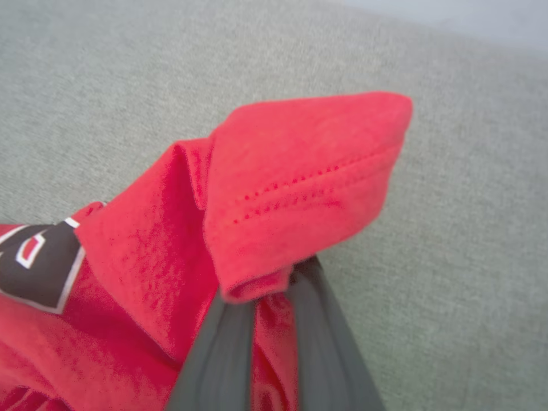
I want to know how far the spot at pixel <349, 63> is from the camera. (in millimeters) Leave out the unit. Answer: 200
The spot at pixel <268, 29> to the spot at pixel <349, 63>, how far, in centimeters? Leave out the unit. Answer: 7.1
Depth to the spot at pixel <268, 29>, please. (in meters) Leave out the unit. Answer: 0.216
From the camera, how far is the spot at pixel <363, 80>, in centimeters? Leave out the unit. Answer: 19.2
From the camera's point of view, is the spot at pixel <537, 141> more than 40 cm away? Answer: No
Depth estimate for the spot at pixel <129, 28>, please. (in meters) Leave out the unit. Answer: 0.219
